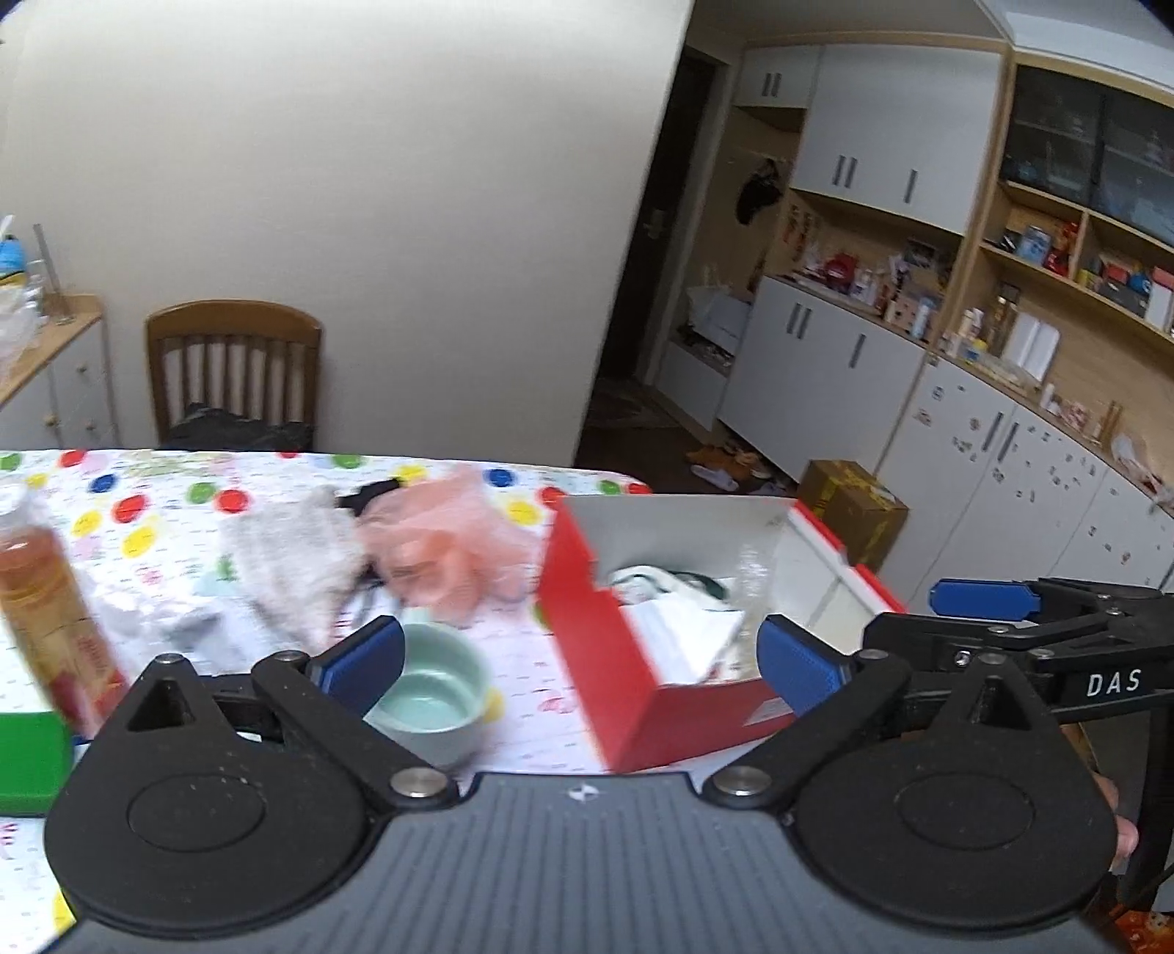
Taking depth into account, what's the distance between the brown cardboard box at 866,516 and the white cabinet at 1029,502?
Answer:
The actual distance between the brown cardboard box at 866,516 and the white cabinet at 1029,502 is close to 59.8 centimetres.
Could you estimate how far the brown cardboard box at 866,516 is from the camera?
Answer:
In camera coordinates, the brown cardboard box at 866,516 has a depth of 168.9 centimetres.
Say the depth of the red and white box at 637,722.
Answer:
The scene depth at the red and white box at 637,722 is 32.4 centimetres.
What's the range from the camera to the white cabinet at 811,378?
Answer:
By my estimate, the white cabinet at 811,378 is 220.6 centimetres from the camera.
